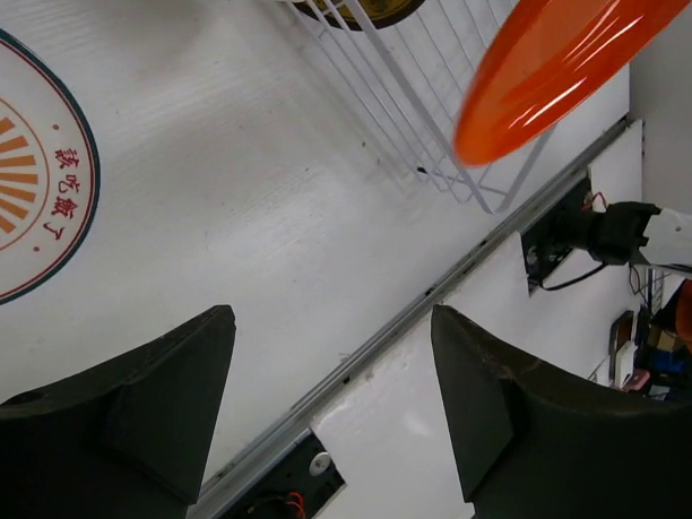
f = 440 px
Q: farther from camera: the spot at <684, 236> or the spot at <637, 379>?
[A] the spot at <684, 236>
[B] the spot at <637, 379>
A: B
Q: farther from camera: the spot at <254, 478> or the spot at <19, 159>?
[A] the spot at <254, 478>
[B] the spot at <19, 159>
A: A
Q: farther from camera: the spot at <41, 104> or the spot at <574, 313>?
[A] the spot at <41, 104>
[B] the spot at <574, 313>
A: B
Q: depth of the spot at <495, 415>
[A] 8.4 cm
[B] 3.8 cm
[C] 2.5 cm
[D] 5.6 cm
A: A
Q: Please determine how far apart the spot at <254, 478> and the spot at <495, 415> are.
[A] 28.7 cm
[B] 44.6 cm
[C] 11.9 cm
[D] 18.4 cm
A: B
